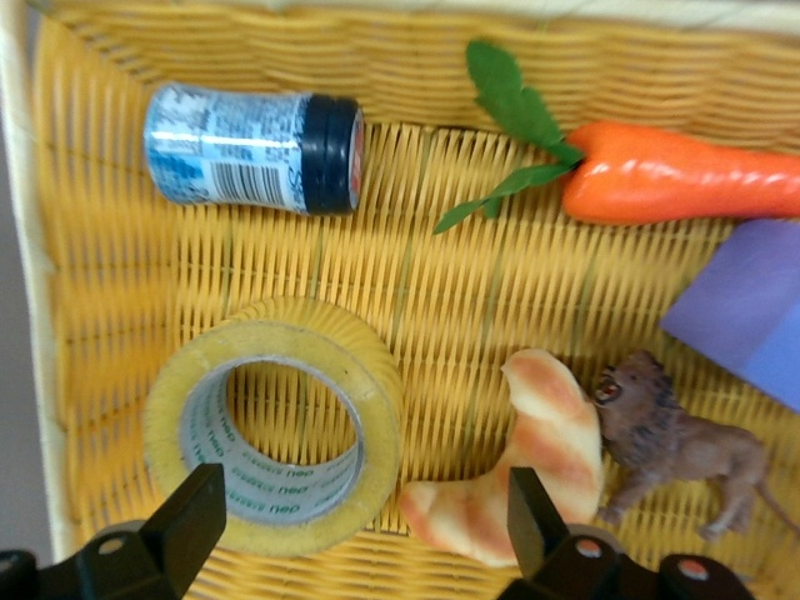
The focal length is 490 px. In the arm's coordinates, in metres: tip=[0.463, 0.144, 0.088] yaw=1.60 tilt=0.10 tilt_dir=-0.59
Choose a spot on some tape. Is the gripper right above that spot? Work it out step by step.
Tape: at (288, 509)
Spot straight below the gripper: (381, 426)
Error right in the image ≈ -0.046 m
Error up in the image ≈ -0.049 m
Image right, in the arm's axes = (cos(yaw), sin(yaw)) = (cos(1.60), sin(1.60)) = (-0.029, 1.000)
Image up, in the arm's axes = (-sin(yaw), cos(yaw)) = (-1.000, -0.029)
Move = error right · image right + error up · image up = -0.046 · (-0.029, 1.000) + (-0.049) · (-1.000, -0.029) = (0.050, -0.045) m
Goal = tip + move = (0.463, 0.144) + (0.050, -0.045) = (0.513, 0.099) m
Length of the move = √(0.050² + (-0.045)²) = 0.067 m
Lined up (within 0.02 m)? 0.067 ≥ 0.02, so no
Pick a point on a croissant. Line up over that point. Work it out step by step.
Croissant: at (459, 518)
Spot straight below the gripper: (381, 426)
Error right in the image ≈ 0.034 m
Error up in the image ≈ -0.061 m
Image right, in the arm's axes = (cos(yaw), sin(yaw)) = (cos(1.60), sin(1.60)) = (-0.029, 1.000)
Image up, in the arm's axes = (-sin(yaw), cos(yaw)) = (-1.000, -0.029)
Move = error right · image right + error up · image up = 0.034 · (-0.029, 1.000) + (-0.061) · (-1.000, -0.029) = (0.060, 0.036) m
Goal = tip + move = (0.463, 0.144) + (0.060, 0.036) = (0.523, 0.180) m
Length of the move = √(0.060² + 0.036²) = 0.070 m
Lined up already (within 0.02 m)? 0.070 ≥ 0.02, so no
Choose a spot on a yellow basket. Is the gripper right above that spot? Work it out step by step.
Yellow basket: at (131, 271)
Spot straight below the gripper: (381, 426)
Error right in the image ≈ -0.118 m
Error up in the image ≈ 0.062 m
Image right, in the arm's axes = (cos(yaw), sin(yaw)) = (cos(1.60), sin(1.60)) = (-0.029, 1.000)
Image up, in the arm's axes = (-sin(yaw), cos(yaw)) = (-1.000, -0.029)
Move = error right · image right + error up · image up = -0.118 · (-0.029, 1.000) + 0.062 · (-1.000, -0.029) = (-0.059, -0.120) m
Goal = tip + move = (0.463, 0.144) + (-0.059, -0.120) = (0.404, 0.024) m
Length of the move = √((-0.059)² + (-0.120)²) = 0.134 m
Lined up (within 0.02 m)? 0.134 ≥ 0.02, so no
